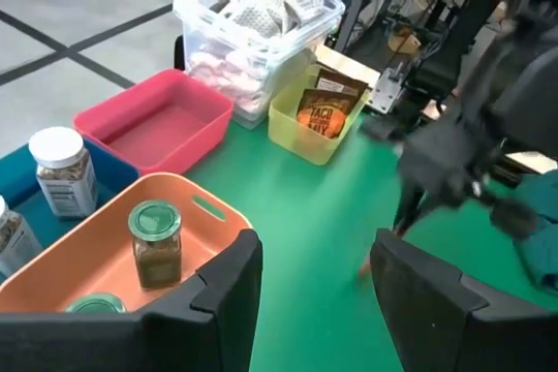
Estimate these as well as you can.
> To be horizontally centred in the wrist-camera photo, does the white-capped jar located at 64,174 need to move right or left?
right
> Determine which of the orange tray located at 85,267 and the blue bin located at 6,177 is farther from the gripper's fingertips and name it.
blue bin
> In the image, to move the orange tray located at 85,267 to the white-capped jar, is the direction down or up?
up
